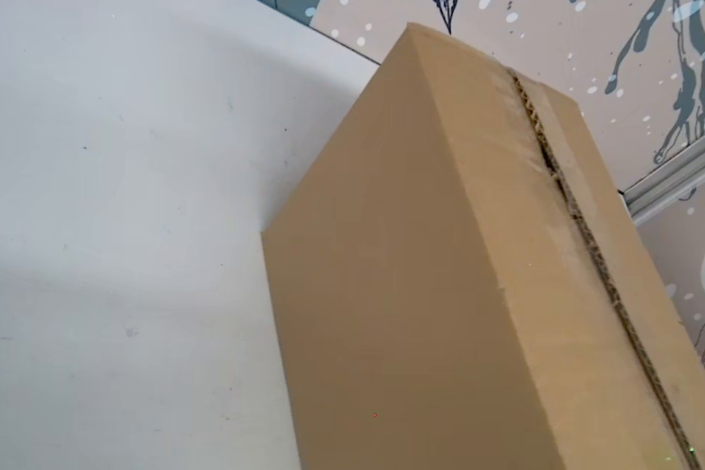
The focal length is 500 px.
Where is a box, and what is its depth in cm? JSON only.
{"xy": [488, 435], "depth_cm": 17.4}
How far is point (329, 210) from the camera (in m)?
0.26
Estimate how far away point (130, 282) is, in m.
0.27
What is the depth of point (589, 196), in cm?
24.5
